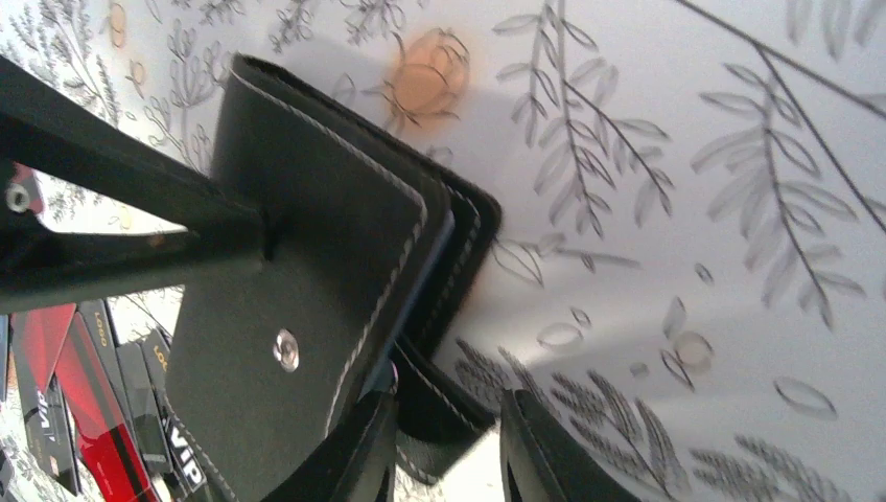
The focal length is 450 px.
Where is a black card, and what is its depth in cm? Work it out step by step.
Pixel: (139, 391)
Opposite edges: (128, 344), (158, 472)
Apparent span = √((158 - 128)² + (472 - 344)²) = 131 px
True span ≈ 5.5 cm
Depth = focal length × true span / apparent span = 450 × 5.5 / 131 = 18.9 cm
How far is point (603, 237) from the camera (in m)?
0.082
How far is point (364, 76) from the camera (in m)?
0.103
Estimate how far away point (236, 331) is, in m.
0.115
